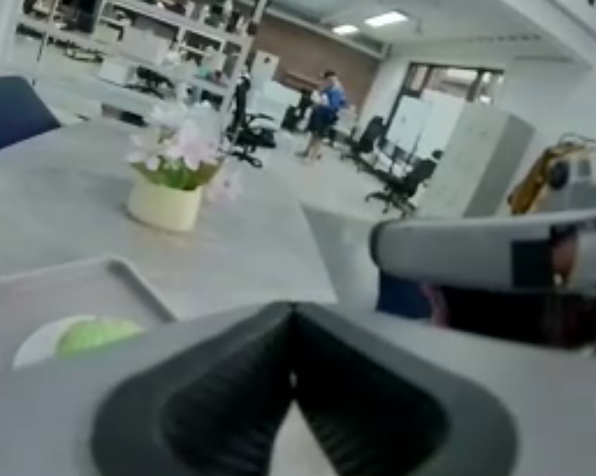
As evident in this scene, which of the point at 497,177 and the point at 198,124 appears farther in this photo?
the point at 497,177

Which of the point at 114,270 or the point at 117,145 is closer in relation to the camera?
the point at 114,270

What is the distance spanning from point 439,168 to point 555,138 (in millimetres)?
1575

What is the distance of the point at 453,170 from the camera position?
170.21 inches

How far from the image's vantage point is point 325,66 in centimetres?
479.5

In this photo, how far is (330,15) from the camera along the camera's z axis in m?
4.153

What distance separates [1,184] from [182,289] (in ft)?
1.159

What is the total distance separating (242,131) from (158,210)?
3569mm

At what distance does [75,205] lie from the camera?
52.7 centimetres

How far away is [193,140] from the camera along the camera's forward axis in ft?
1.723

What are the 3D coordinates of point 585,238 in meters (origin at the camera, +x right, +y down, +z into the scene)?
(0.118, 0.007, 0.127)

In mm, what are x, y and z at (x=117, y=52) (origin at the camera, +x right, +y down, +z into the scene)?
(-1381, -1334, 2172)

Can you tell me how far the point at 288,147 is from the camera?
493.2 centimetres

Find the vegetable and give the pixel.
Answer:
(96,340)

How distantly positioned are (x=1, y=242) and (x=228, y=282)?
329 millimetres

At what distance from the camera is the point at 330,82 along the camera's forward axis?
4.486 meters

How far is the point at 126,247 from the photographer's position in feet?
1.675

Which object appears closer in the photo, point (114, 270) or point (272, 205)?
point (114, 270)
